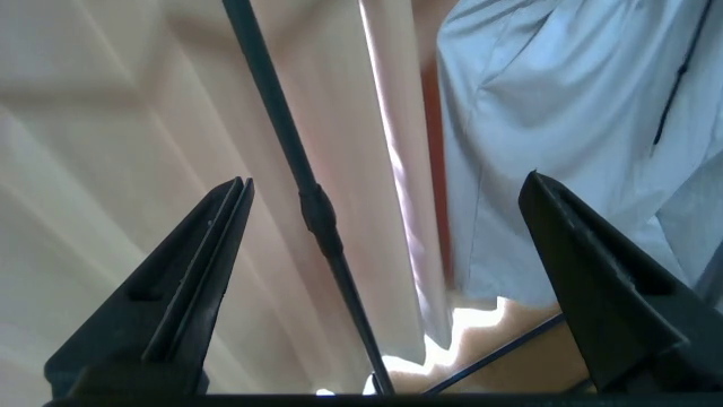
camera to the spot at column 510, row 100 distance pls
42.2 cm, roughly.
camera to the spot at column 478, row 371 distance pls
100.9 cm, roughly.
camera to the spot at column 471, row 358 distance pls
103.9 cm, roughly.
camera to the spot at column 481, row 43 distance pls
40.8 cm, roughly.
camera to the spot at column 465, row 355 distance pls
104.2 cm, roughly.
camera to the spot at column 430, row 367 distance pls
103.8 cm, roughly.
